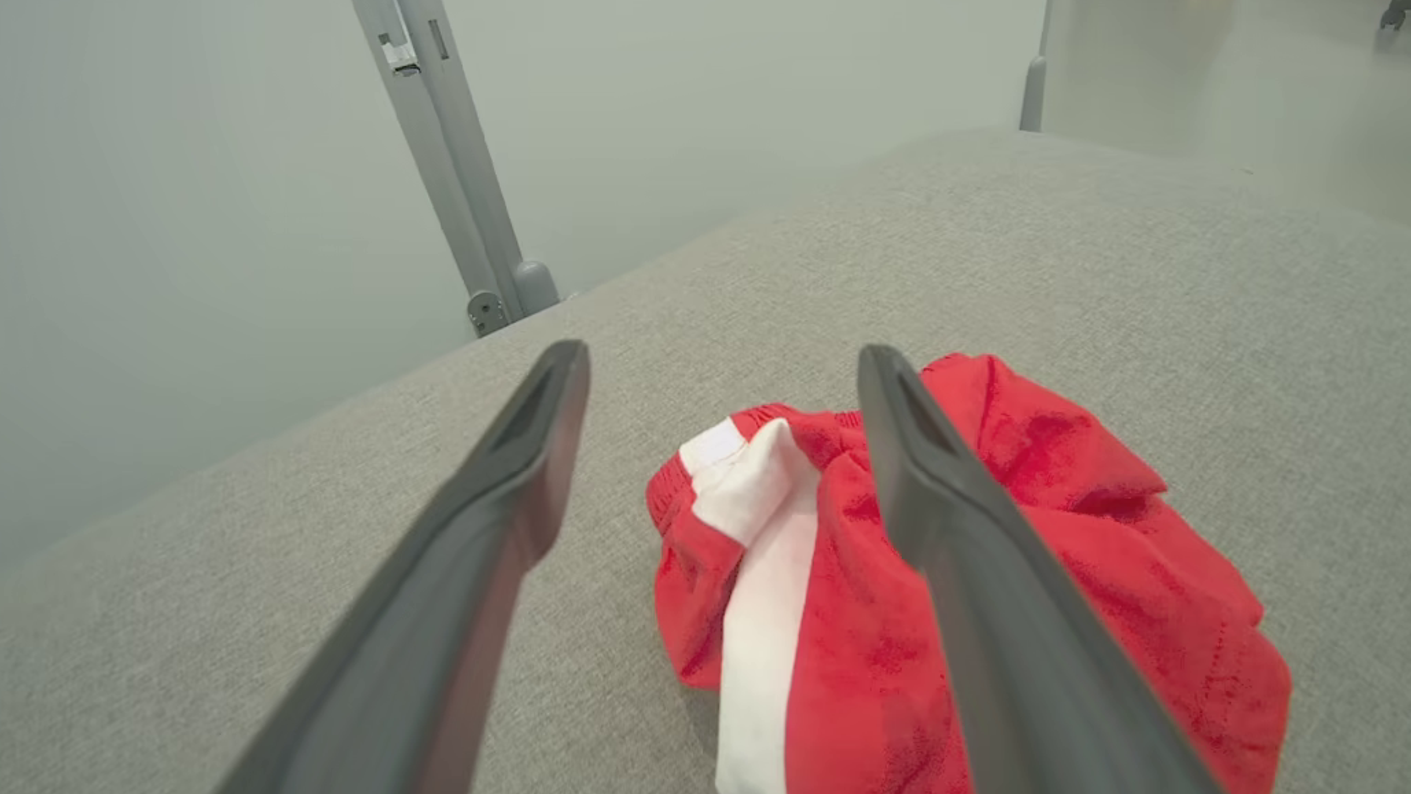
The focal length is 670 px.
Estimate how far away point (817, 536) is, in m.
0.188
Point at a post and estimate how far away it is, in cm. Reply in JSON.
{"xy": [430, 132], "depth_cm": 63.2}
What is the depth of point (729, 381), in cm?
34.3
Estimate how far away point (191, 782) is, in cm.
21.2
